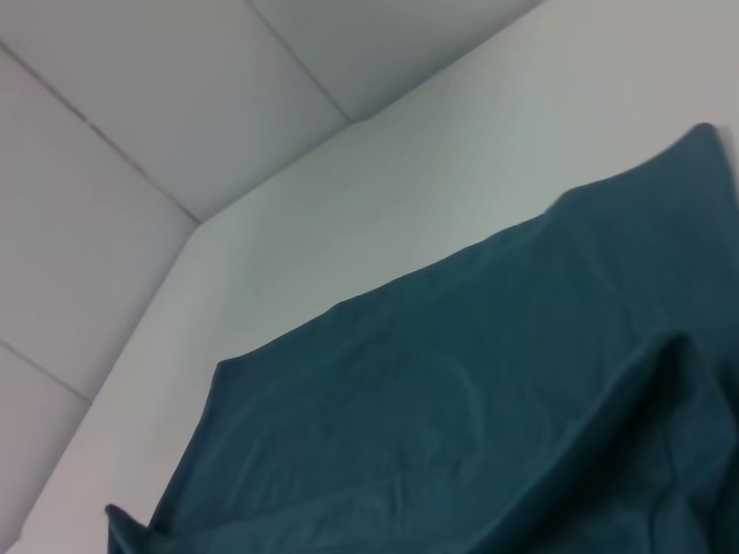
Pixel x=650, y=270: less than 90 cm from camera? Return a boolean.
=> True
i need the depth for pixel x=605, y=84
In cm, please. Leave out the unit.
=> 61.8
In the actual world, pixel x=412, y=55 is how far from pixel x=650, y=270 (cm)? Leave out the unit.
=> 59.7
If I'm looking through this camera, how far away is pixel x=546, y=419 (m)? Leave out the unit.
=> 0.404
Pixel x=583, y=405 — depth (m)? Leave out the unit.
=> 0.392
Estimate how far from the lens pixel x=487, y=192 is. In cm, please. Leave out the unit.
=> 63.0
